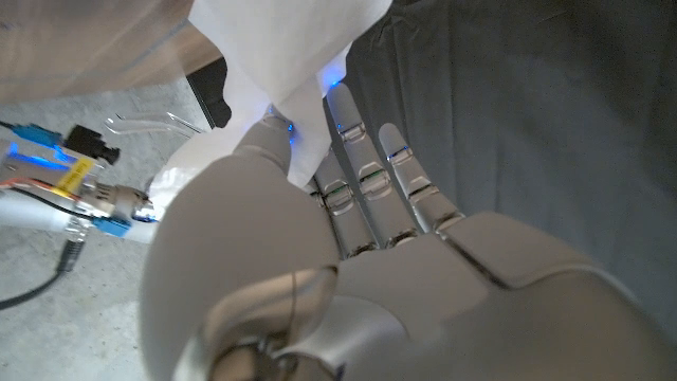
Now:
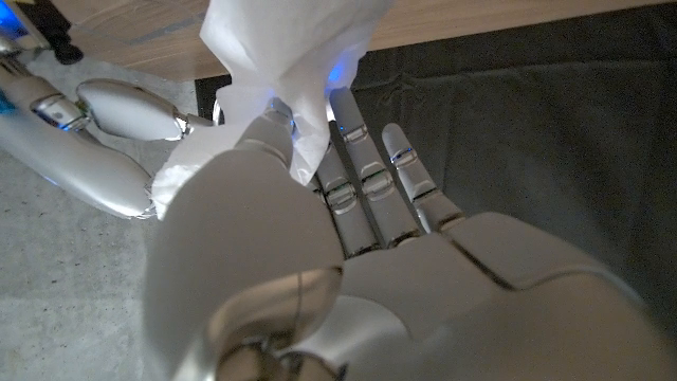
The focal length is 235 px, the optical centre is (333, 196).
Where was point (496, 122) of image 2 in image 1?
[498, 31]
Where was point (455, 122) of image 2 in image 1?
[454, 43]
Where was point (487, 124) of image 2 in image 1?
[488, 36]
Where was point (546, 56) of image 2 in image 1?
out of view
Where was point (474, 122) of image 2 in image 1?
[474, 38]
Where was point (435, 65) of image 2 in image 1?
out of view
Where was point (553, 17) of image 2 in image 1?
out of view
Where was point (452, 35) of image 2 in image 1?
out of view
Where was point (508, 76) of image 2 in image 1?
out of view
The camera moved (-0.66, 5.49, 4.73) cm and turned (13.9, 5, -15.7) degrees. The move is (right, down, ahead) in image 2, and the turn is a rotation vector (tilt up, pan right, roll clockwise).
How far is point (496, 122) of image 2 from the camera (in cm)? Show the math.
Match in image 1: (498, 31)
Lens distortion: small, but non-square pixels can throw off triangulation
Depth ≈ 46.2 cm
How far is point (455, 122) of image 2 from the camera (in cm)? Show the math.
Match in image 1: (454, 43)
Lens distortion: small, but non-square pixels can throw off triangulation
Depth ≈ 49.6 cm
